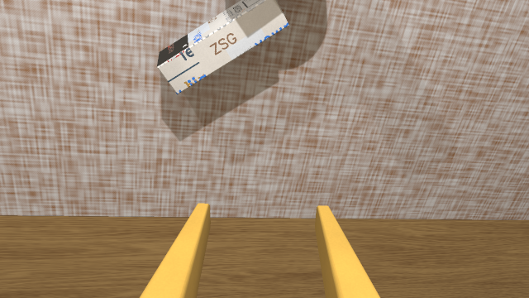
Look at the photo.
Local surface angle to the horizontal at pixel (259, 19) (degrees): 0
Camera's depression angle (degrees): 59
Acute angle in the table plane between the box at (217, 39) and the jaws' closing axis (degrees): 30
